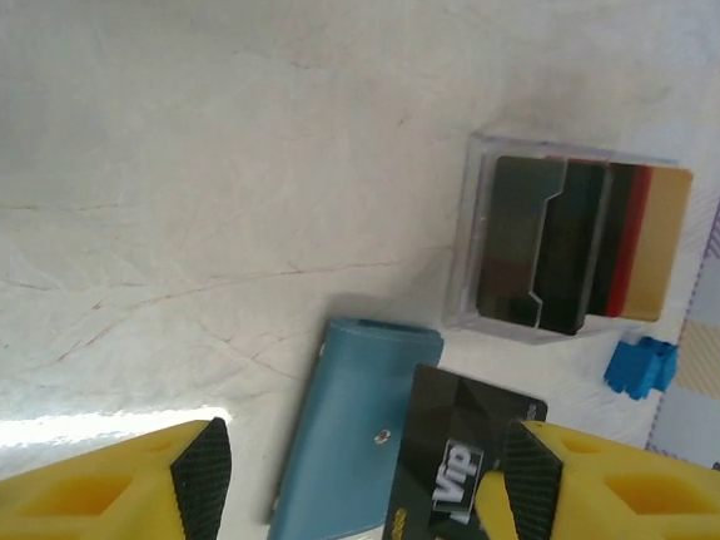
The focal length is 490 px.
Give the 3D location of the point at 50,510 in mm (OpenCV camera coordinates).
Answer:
(-41, 32, 65)

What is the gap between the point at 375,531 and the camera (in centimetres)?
27.9

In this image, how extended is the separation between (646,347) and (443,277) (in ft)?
1.09

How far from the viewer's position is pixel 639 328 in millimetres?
492

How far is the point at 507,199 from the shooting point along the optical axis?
258mm

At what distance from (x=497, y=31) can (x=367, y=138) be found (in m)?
0.10

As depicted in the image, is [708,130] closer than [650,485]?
No

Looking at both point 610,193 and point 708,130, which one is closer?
point 610,193

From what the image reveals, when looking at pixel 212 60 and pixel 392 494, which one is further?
pixel 392 494

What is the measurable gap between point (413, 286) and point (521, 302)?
58 mm

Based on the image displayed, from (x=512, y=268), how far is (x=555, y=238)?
0.087ft

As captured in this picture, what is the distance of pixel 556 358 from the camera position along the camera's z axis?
1.252 feet

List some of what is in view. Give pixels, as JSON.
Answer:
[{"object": "clear box", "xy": [471, 236]}]

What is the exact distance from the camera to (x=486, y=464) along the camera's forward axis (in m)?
0.19

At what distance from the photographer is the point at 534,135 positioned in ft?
0.96

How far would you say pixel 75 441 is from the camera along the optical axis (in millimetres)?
162

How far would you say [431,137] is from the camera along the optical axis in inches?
9.31

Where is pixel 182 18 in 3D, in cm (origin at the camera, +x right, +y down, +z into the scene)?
(-5.6, -7.9, 15.2)
